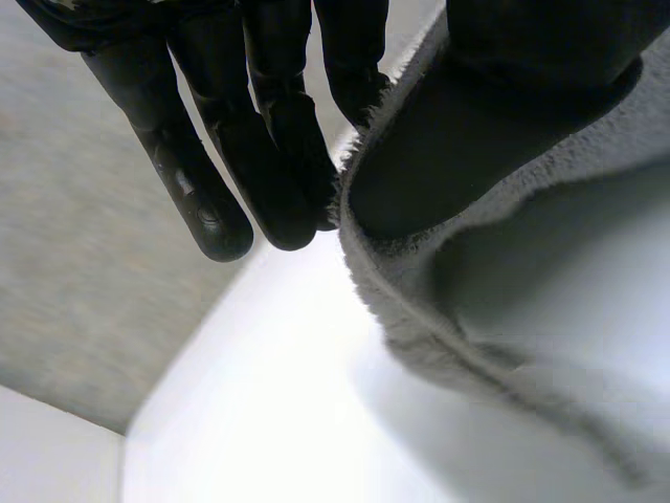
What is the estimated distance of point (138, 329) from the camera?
2.234ft

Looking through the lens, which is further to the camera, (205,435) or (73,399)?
(73,399)

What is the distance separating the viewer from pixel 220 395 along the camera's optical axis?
1.629ft

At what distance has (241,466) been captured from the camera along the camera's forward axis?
37.6 centimetres

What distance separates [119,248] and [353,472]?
0.537 meters

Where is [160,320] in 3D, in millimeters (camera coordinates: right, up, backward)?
(-297, -110, -693)

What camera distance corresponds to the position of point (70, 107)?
0.590 metres

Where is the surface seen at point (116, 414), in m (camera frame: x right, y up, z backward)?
(-0.370, -0.269, -0.687)

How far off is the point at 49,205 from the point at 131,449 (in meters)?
0.384

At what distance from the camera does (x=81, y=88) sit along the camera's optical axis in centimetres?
59.1

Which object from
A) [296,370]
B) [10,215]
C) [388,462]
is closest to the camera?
[388,462]

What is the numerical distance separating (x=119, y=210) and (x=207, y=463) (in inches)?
16.25

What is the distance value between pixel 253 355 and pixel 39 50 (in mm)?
515

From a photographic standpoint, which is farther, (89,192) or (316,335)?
(89,192)

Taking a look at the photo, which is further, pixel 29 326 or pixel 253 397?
pixel 29 326

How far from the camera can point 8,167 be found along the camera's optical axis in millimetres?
571

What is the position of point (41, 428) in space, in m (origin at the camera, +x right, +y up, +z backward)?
(-0.419, -0.246, -0.579)

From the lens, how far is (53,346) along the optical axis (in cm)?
63.3

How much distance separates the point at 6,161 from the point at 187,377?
1.303 ft

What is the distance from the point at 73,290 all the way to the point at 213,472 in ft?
1.295

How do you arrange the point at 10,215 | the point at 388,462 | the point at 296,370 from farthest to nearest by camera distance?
1. the point at 10,215
2. the point at 296,370
3. the point at 388,462

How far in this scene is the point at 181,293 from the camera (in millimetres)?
700

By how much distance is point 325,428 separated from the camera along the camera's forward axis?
325 mm
